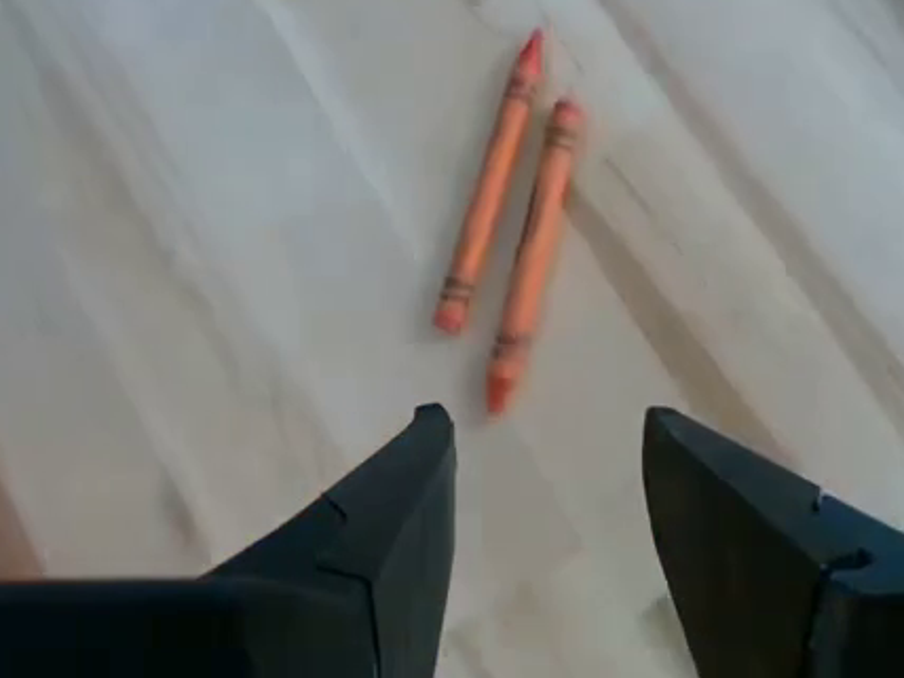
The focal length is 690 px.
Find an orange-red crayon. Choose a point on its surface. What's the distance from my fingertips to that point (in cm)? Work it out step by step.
Where the fingertips would meet: pixel (562, 436), depth ≈ 10.9 cm
Orange-red crayon: pixel (512, 121), depth ≈ 19.4 cm
Forward = object depth − fingertip depth = 19.4 − 10.9 = 8.5 cm
Right of the fingertips ≈ -0.6 cm
Down from the fingertips ≈ -7.5 cm
Distance = √(forward² + right² + down²) = √(8.5² + (-0.6)² + (-7.5)²) = 11.4 cm
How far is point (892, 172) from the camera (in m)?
0.190
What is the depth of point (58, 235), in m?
0.203
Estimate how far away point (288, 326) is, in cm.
19.5
